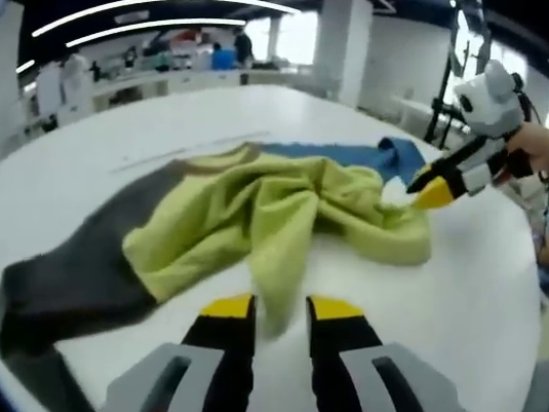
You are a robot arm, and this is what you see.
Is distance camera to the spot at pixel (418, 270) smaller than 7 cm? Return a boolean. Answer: False
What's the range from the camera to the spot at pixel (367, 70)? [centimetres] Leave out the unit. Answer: 372.1
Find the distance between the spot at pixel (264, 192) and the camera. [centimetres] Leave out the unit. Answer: 17.8
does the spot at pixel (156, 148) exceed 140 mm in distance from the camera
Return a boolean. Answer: True
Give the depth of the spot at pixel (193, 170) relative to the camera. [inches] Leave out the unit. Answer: 10.3
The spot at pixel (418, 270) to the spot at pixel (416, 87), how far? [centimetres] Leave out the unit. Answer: 453.1
